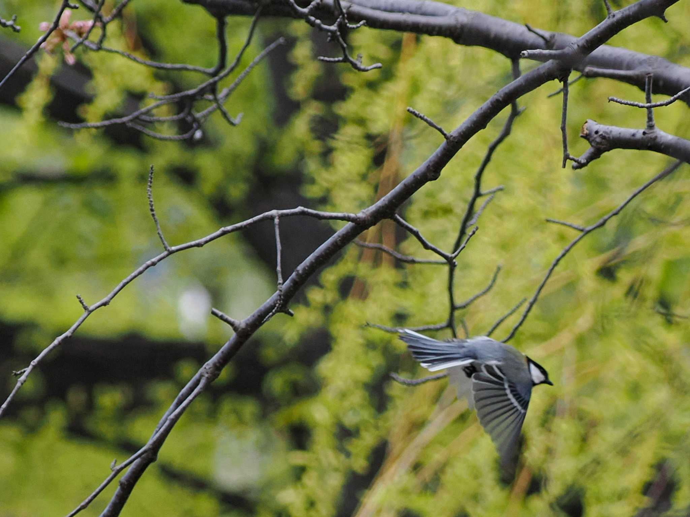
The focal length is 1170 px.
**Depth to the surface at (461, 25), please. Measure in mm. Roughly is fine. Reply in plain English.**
The surface at (461, 25) appears at a camera distance of 974mm.

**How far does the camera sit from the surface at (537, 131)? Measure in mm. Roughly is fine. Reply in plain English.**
Looking through the camera, the surface at (537, 131) is about 1224mm away.

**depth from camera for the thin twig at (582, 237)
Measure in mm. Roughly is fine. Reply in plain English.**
As far as I can tell, the thin twig at (582, 237) is 937mm from the camera.

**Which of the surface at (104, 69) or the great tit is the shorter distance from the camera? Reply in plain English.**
Comparing the surface at (104, 69) and the great tit, the smaller distance from the camera belongs to the great tit.

